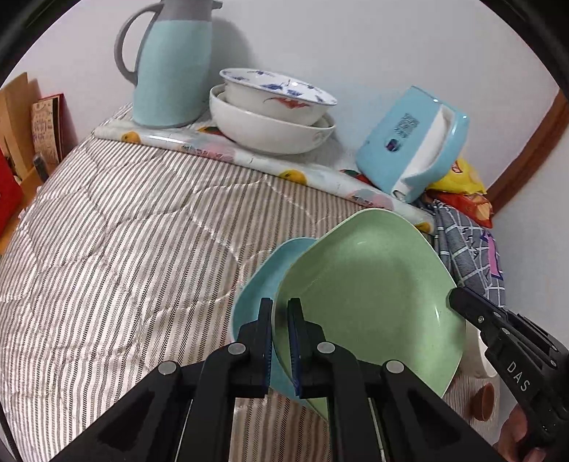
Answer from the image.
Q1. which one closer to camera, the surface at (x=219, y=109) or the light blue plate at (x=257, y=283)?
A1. That would be the light blue plate at (x=257, y=283).

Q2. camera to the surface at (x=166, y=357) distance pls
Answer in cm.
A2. The depth is 14.1 centimetres.

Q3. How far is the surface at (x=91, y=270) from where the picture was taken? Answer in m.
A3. Estimated at 0.154 metres.

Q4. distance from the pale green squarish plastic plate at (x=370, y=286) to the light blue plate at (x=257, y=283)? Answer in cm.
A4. That's roughly 8.7 centimetres.

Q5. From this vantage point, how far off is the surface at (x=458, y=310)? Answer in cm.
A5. It's roughly 12.6 centimetres from the lens.

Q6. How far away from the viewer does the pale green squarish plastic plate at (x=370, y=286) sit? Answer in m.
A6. About 0.155 metres.

